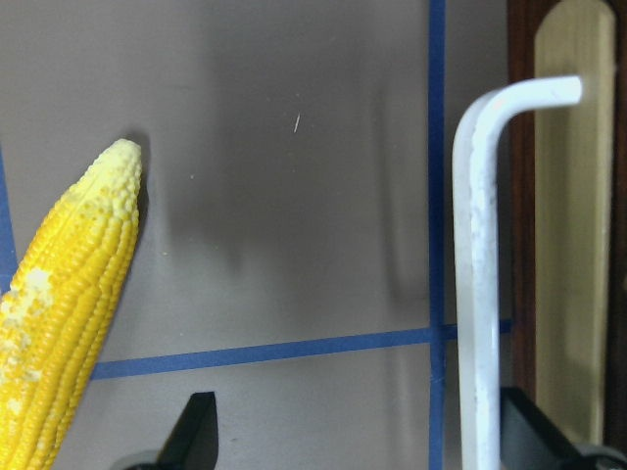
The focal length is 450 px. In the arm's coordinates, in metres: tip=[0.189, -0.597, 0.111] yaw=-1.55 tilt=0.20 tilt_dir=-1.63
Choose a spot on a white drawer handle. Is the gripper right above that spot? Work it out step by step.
White drawer handle: pixel (475, 293)
Going straight down, the gripper lands at: (301, 308)
Error right in the image ≈ 0.028 m
Error up in the image ≈ 0.044 m
Image right, in the arm's axes = (cos(yaw), sin(yaw)) = (cos(-1.55), sin(-1.55)) = (0.021, -1.000)
Image up, in the arm's axes = (-sin(yaw), cos(yaw)) = (1.000, 0.021)
Move = error right × image right + error up × image up = 0.028 × (0.021, -1.000) + 0.044 × (1.000, 0.021) = (0.045, -0.027) m
Target = tip + move = (0.189, -0.597) + (0.045, -0.027) = (0.234, -0.624) m
Length of the move = √(0.045² + (-0.027)²) = 0.052 m
Lined up (within 0.02 m)? 0.052 ≥ 0.02, so no
